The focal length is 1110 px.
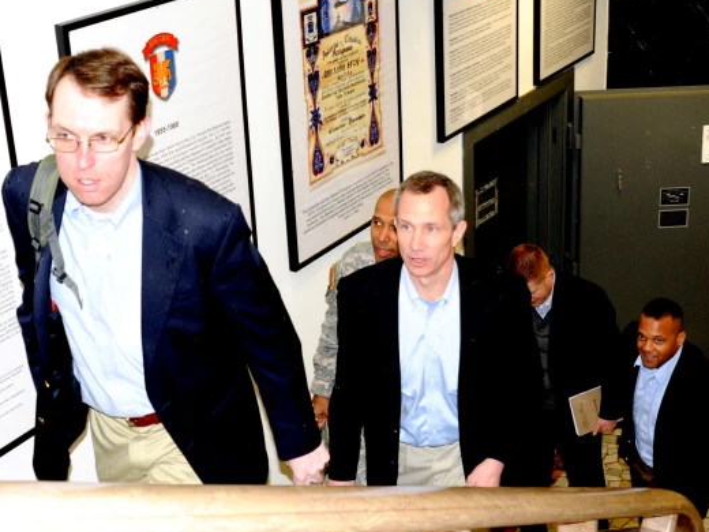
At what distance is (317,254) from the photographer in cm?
468

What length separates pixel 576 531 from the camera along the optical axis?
6.92 feet

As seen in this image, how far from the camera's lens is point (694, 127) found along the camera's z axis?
6.78 m

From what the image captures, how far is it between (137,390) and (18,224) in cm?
49

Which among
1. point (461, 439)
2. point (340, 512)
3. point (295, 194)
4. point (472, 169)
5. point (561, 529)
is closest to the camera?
point (340, 512)

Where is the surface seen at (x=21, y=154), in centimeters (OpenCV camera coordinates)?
(-95, -32, 321)

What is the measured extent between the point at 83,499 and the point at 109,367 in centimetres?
189

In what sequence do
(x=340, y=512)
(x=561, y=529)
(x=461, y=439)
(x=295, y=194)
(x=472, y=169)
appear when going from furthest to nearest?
(x=472, y=169) → (x=295, y=194) → (x=461, y=439) → (x=561, y=529) → (x=340, y=512)

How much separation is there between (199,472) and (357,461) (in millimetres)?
1152

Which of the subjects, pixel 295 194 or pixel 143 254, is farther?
pixel 295 194

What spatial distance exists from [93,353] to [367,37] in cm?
251

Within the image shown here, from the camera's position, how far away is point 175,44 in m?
3.67

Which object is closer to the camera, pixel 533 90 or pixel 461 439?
pixel 461 439

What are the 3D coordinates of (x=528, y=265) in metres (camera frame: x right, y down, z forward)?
(0.78, 0.00, 4.97)

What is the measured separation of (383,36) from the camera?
16.2ft

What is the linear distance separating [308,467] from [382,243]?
1.76m

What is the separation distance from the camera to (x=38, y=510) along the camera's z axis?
83 cm

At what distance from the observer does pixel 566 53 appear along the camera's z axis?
6.80 meters

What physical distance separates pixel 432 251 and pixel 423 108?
221 cm

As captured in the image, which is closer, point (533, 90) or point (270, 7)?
point (270, 7)

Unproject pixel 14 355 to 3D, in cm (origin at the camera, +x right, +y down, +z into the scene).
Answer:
(-99, 26, 331)

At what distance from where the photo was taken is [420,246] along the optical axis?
3411mm

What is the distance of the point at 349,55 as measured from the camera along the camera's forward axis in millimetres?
4693
